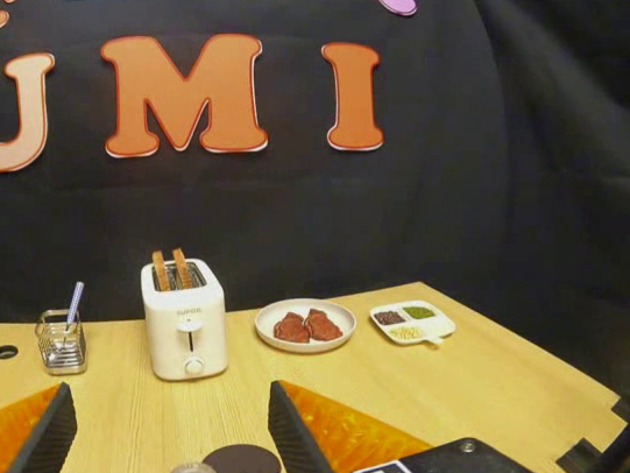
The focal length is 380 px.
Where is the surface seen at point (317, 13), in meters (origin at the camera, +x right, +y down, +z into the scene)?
(0.058, -0.594, 0.770)

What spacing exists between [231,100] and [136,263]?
17.24 inches

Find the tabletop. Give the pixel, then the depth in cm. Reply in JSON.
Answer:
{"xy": [141, 414], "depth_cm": 42.3}

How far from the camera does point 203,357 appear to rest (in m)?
0.508

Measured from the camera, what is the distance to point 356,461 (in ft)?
0.312

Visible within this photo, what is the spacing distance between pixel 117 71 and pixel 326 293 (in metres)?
0.732

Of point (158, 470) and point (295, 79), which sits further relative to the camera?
point (295, 79)

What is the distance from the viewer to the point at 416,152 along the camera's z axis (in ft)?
3.082

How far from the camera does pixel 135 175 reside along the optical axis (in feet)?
2.239

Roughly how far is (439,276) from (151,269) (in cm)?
78.7

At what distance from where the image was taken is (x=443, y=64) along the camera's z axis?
0.939 meters

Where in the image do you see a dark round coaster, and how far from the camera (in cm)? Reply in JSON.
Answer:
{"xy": [242, 467], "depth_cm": 36.1}

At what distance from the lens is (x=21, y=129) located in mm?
568

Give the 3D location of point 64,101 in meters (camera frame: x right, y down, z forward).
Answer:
(-0.473, -0.317, 0.593)

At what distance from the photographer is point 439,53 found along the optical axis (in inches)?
36.63

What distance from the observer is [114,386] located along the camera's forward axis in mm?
469

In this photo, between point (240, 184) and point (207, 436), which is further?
point (240, 184)

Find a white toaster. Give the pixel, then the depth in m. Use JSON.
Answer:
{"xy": [185, 317], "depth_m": 0.473}

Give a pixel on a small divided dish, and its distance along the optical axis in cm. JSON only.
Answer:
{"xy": [410, 322], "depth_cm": 70.2}

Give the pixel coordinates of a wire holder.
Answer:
[61,343]

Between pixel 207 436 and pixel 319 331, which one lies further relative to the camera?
pixel 319 331

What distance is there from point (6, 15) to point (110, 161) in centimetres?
48.3
